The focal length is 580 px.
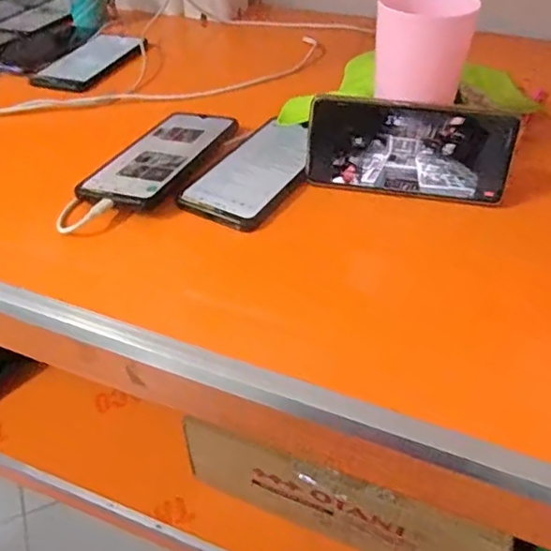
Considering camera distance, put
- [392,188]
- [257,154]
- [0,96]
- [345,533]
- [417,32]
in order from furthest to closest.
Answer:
[345,533] → [0,96] → [257,154] → [392,188] → [417,32]

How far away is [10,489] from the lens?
1240mm

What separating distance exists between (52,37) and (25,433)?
771 millimetres

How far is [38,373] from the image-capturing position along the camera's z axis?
1.206 meters

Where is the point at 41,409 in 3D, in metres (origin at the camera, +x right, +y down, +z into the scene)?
(-0.480, 0.274, 1.198)

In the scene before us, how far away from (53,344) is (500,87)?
0.548m

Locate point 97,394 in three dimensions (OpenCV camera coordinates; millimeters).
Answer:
(-364, 243, 1194)

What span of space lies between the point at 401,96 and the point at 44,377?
0.992 metres

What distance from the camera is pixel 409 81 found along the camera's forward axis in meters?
0.476

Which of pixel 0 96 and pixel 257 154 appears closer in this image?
pixel 257 154

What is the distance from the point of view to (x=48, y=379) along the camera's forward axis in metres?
1.201

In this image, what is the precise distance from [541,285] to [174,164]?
0.327 metres

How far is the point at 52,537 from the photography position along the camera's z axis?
116.9cm

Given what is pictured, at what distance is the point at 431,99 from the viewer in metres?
0.472

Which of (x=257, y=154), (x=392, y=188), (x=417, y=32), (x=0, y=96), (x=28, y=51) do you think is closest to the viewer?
(x=417, y=32)

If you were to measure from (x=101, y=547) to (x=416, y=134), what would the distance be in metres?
1.050

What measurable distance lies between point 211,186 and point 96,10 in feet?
1.627

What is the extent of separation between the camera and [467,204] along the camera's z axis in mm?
500

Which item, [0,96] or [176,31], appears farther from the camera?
[176,31]

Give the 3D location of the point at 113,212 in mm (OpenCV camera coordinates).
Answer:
(-132, -52, 478)

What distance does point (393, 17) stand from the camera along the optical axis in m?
0.462

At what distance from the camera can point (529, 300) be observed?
0.470 meters

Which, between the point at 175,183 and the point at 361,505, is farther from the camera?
the point at 361,505
